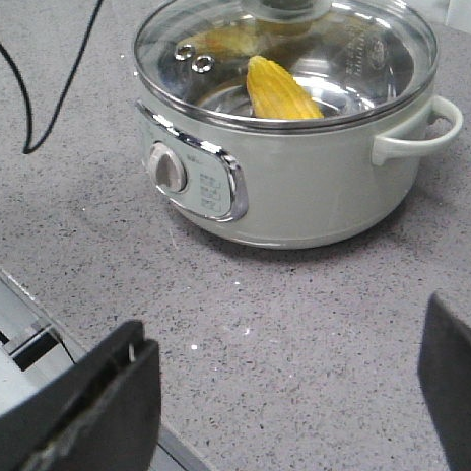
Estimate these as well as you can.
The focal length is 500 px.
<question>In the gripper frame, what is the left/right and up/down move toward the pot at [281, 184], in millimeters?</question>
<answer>Move 1 millimeter left and 30 millimeters down.</answer>
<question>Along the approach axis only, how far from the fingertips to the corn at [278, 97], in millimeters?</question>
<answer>Approx. 337 millimeters.</answer>
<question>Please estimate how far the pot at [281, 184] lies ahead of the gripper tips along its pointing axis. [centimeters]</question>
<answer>23.4 centimeters in the pointing direction.</answer>
